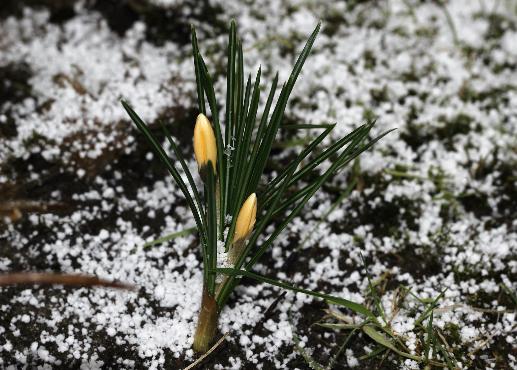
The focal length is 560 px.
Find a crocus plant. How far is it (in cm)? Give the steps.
Position in the image: (243, 175)
Edge pixels: (202, 351), (233, 23)
Span in pixels = √((233 - 202)² + (351 - 23)²) = 329 px
Actual span ≈ 12.6 cm
Distance from the camera = focal length × actual span / span in pixels = 560 × 12.6 / 329 = 21.4 cm
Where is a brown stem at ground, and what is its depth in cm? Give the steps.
Position in the image: (206, 323)
Edge pixels: (201, 352), (209, 293)
Span in pixels = √((209 - 201)² + (352 - 293)²) = 60 px
Actual span ≈ 2.4 cm
Distance from the camera = focal length × actual span / span in pixels = 560 × 2.4 / 60 = 22.4 cm
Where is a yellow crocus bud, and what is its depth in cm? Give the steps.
Position in the image: (204, 146)
Edge pixels: (202, 113), (206, 181)
Span in pixels = √((206 - 202)² + (181 - 113)²) = 68 px
Actual span ≈ 2.5 cm
Distance from the camera = focal length × actual span / span in pixels = 560 × 2.5 / 68 = 20.6 cm
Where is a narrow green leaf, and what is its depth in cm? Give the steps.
Position in the image: (218, 137)
Edge pixels: (199, 53), (222, 236)
Span in pixels = √((222 - 199)² + (236 - 53)²) = 184 px
Actual span ≈ 6.9 cm
Distance from the camera = focal length × actual span / span in pixels = 560 × 6.9 / 184 = 21.0 cm
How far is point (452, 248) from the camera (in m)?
0.273
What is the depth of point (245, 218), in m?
0.207
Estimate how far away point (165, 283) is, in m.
0.259
